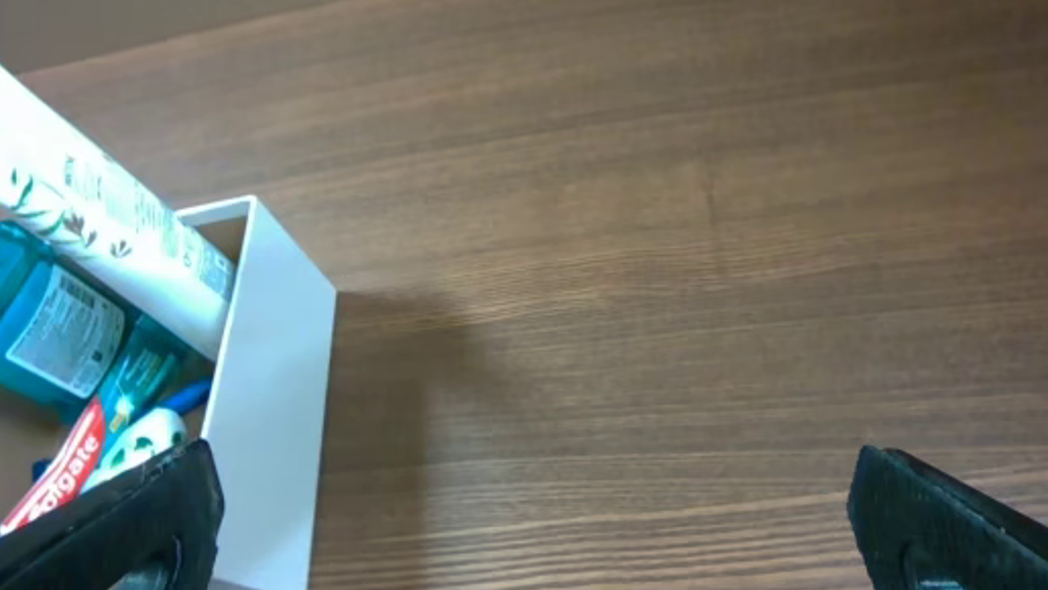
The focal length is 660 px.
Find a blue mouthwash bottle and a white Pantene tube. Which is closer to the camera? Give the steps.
Blue mouthwash bottle: at (13, 322), depth ≈ 32.4 cm
White Pantene tube: at (72, 194), depth ≈ 27.3 cm
Depths: 27.3 < 32.4
Answer: white Pantene tube
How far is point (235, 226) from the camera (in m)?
0.365
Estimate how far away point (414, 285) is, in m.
0.426
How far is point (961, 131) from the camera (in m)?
0.417
